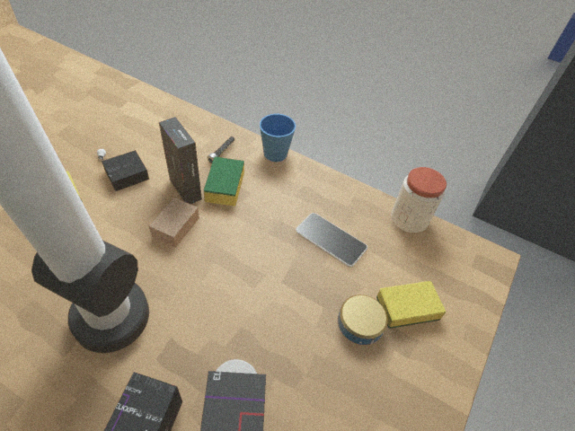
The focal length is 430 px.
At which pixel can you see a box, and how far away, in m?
(174, 222), 0.863 m

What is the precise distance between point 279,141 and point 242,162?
0.100 m

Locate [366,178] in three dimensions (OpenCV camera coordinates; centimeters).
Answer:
(35.3, -16.8, 195.6)

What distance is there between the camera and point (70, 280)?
1.912 ft

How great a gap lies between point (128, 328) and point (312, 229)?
41.1cm

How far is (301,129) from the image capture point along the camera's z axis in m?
2.143

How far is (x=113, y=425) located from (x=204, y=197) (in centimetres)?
49.0

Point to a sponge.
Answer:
(224,181)

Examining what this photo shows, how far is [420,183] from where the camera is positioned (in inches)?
33.83

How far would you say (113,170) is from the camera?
3.116ft

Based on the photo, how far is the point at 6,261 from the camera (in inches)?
32.11

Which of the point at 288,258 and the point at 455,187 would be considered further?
the point at 455,187

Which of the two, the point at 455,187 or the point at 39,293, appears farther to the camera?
the point at 455,187

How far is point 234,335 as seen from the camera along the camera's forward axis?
0.759m

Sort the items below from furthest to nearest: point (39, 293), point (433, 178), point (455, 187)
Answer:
1. point (455, 187)
2. point (433, 178)
3. point (39, 293)

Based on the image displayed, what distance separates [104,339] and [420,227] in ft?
2.130

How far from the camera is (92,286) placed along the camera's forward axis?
1.894 ft

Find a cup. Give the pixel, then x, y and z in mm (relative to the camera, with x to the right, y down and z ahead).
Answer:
[277,144], at (-24, -166, 996)

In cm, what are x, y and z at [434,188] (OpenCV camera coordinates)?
(28.6, -5.4, 85.4)

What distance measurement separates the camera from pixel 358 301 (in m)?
0.783

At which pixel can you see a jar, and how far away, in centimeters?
[419,199], 85.9 centimeters
